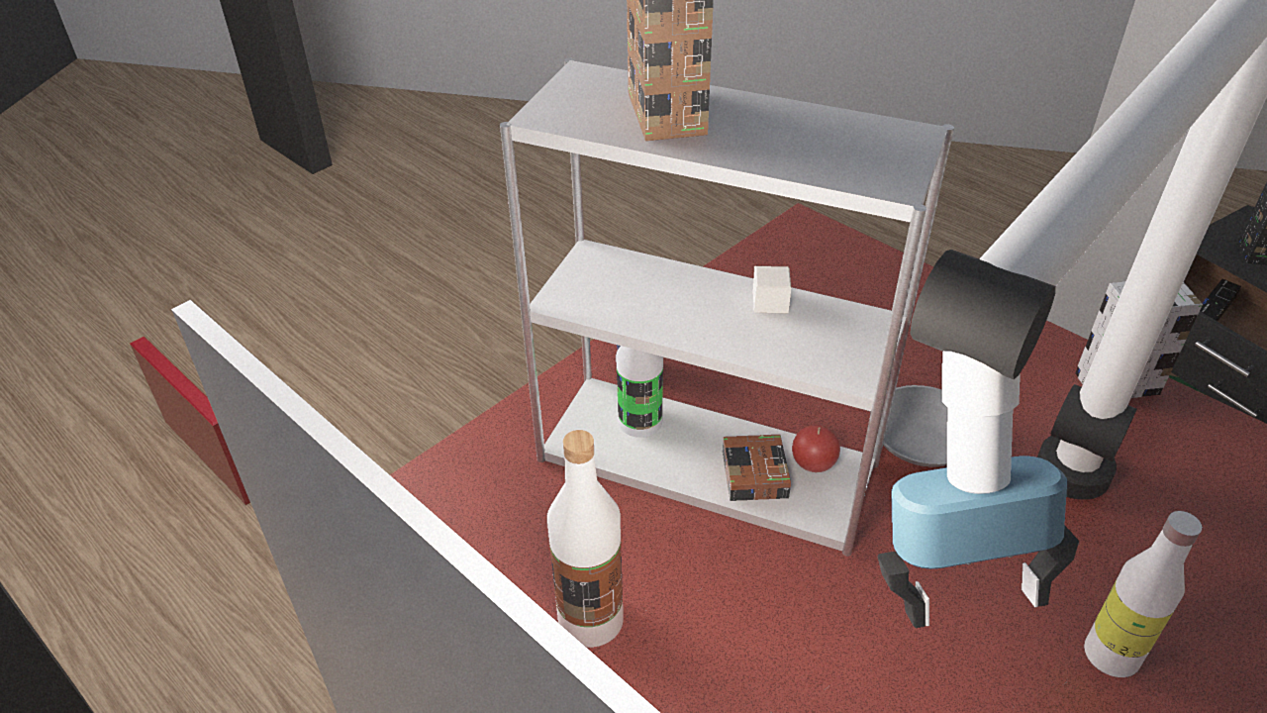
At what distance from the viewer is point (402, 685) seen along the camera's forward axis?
1110 millimetres

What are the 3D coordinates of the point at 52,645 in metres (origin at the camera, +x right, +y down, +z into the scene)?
(-1.279, 0.636, 2.223)

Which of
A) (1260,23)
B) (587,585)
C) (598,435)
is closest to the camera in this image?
(1260,23)

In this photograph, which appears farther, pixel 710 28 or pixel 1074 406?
pixel 1074 406

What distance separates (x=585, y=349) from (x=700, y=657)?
0.468 metres

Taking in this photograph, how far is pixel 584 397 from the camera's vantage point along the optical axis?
4.684 feet

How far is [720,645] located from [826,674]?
121 mm

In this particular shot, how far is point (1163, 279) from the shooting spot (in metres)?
1.128

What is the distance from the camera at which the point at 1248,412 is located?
2321 mm

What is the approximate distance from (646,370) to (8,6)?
394.1cm

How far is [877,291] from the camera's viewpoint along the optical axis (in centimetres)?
162.6

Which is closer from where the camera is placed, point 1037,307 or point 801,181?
point 1037,307

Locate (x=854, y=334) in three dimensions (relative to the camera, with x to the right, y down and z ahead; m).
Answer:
(0.252, -0.025, 1.151)

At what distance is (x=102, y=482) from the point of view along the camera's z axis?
2574mm

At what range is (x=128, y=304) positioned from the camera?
3114 millimetres

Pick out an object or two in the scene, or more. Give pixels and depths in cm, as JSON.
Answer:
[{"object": "box", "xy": [755, 467], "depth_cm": 128.4}]

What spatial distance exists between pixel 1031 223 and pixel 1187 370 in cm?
201.4

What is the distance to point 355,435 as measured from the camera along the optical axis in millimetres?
2688
